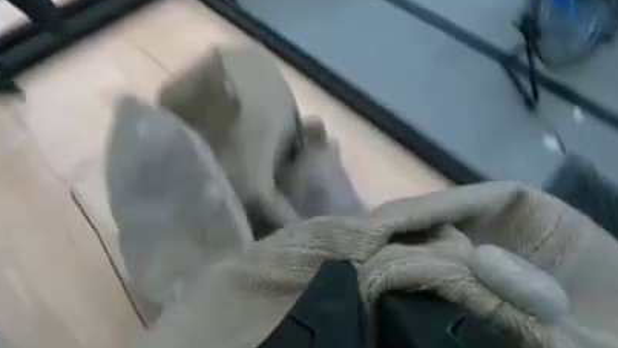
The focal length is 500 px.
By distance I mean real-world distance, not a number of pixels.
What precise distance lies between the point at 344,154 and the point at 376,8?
1754 mm

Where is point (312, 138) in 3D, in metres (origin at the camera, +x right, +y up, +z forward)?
(0.002, 0.024, 0.348)

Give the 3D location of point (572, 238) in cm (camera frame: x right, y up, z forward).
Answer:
(6.9, -1.7, 12.7)

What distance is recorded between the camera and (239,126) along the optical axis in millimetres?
334

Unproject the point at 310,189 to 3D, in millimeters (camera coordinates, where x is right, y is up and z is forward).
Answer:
(1, -10, 334)

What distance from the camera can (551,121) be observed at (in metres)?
1.702

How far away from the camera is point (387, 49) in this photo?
1975 millimetres

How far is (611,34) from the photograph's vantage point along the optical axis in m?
1.830

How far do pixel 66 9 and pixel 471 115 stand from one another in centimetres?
137.4

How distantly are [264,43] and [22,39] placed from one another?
1.090ft

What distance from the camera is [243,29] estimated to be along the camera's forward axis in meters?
0.686

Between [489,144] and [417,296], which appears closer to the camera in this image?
[417,296]

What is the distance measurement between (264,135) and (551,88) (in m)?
1.755

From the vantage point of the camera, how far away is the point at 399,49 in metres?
1.971

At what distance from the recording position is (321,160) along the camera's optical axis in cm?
34.4

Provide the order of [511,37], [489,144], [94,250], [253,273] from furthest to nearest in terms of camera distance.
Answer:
[511,37]
[489,144]
[94,250]
[253,273]

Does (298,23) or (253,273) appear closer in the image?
(253,273)

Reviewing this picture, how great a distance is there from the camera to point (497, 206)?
4.81 inches

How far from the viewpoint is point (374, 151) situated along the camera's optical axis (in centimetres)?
55.4

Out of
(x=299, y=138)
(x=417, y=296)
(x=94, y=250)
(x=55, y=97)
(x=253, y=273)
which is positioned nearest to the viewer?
(x=417, y=296)

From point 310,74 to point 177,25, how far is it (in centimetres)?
22.3

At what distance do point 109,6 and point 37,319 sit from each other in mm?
453

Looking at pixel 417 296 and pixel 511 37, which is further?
pixel 511 37
